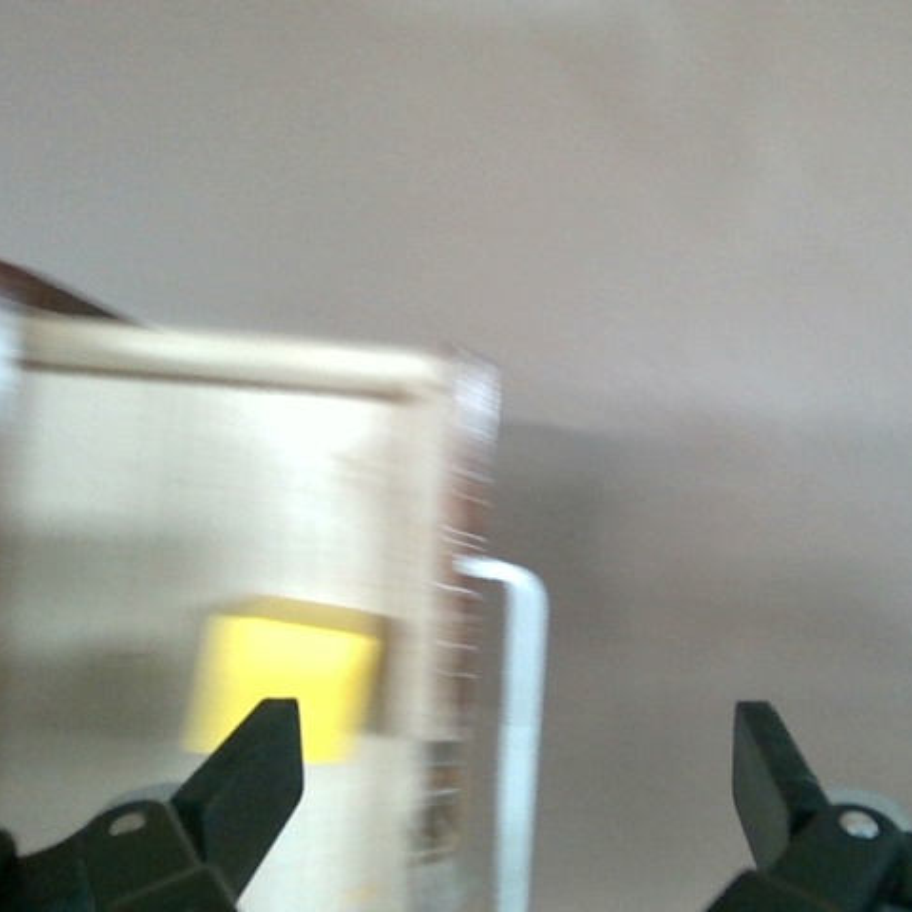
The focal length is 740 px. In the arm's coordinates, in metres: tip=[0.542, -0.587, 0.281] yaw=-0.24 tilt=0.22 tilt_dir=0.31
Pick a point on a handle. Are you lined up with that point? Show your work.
Handle: pixel (527, 702)
Going straight down, the gripper lands at: (458, 582)
Error right in the image ≈ 0.040 m
Error up in the image ≈ -0.077 m
Image right, in the arm's axes = (cos(yaw), sin(yaw)) = (cos(-0.24), sin(-0.24)) = (0.971, -0.238)
Image up, in the arm's axes = (-sin(yaw), cos(yaw)) = (0.238, 0.971)
Move = error right × image right + error up × image up = 0.040 × (0.971, -0.238) + (-0.077) × (0.238, 0.971) = (0.021, -0.084) m
Target = tip + move = (0.542, -0.587) + (0.021, -0.084) = (0.563, -0.671) m
Distance to move = √(0.021² + (-0.084)²) = 0.087 m
Lined up (within 0.02 m)? 0.087 ≥ 0.02, so no
